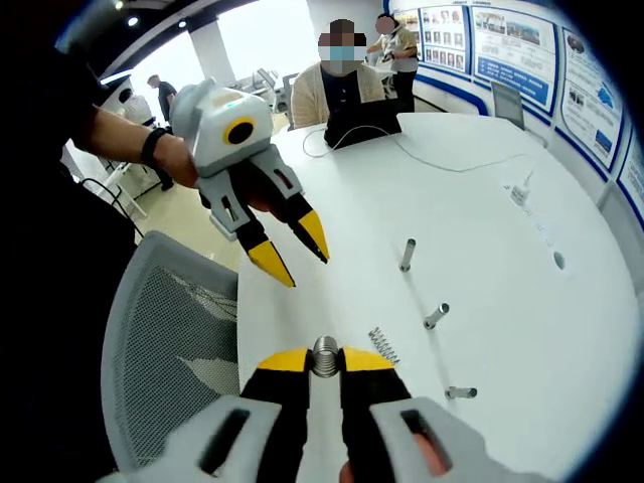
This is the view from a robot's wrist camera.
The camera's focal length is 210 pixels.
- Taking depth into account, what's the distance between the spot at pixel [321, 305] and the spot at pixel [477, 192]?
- 38.1 centimetres
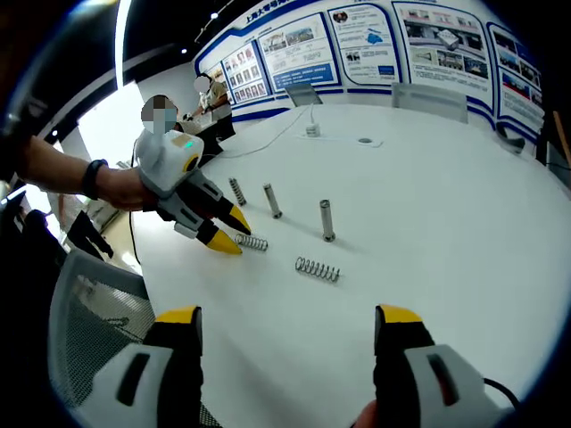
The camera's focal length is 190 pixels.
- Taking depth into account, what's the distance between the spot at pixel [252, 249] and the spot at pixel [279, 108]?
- 299.6 centimetres
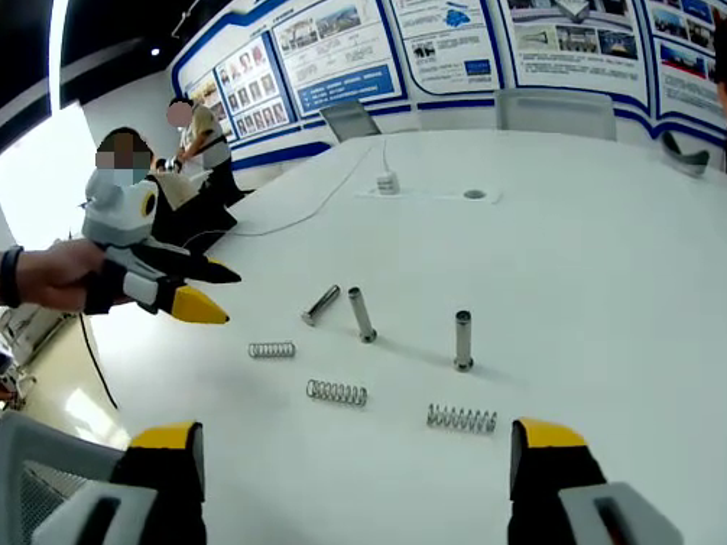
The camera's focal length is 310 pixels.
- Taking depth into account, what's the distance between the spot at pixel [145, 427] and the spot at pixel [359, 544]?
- 26.5 centimetres
